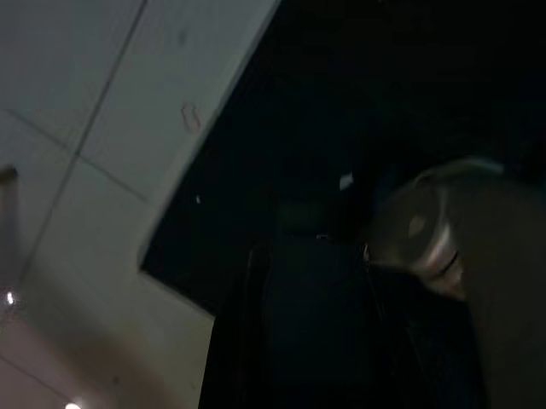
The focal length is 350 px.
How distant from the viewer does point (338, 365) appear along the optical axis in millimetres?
69

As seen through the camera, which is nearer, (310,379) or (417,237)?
(310,379)

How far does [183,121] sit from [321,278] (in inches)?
22.93

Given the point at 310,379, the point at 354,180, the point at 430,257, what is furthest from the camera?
the point at 354,180

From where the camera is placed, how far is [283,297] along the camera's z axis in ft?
0.261

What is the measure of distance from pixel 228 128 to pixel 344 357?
552 millimetres

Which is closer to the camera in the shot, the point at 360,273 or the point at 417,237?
the point at 360,273

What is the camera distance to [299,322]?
74mm

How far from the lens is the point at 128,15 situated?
621mm

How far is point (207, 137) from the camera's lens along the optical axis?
0.604m

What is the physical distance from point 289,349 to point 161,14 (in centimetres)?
67.1

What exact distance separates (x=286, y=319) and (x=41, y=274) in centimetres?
95.4

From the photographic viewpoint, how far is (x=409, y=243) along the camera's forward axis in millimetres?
268

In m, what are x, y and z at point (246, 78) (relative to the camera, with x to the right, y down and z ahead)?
(-0.049, -0.203, 0.565)

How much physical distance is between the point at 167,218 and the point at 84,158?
0.754ft

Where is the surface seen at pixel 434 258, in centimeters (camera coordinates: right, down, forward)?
(11.1, 3.9, 24.3)

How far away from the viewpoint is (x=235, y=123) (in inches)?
23.01

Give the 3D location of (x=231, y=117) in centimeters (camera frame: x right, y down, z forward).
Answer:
(-7.5, -14.5, 58.5)

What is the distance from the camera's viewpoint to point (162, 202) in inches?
25.87

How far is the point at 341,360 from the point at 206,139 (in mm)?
572

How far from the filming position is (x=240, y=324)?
0.244 ft

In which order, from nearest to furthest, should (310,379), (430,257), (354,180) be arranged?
(310,379), (430,257), (354,180)

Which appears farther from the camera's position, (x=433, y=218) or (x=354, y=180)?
(x=354, y=180)
